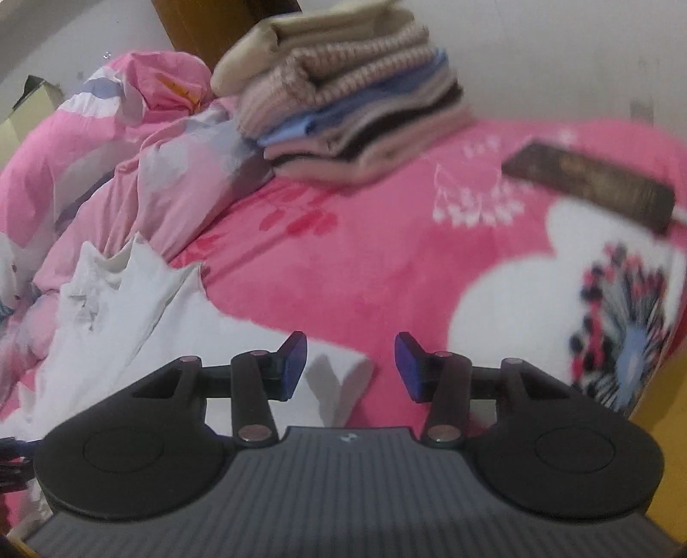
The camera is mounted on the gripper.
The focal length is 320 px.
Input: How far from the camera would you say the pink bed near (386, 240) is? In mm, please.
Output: Around 245 millimeters.
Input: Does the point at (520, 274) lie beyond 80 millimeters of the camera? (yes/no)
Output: yes
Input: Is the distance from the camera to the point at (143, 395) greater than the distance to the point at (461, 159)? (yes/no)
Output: no
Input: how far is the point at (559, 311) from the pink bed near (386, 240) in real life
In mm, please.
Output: Best guess: 142 millimeters.
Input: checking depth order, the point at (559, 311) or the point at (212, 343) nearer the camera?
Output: The point at (559, 311), by the look of it.
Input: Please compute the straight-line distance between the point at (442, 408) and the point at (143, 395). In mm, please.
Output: I'd say 75 millimeters.
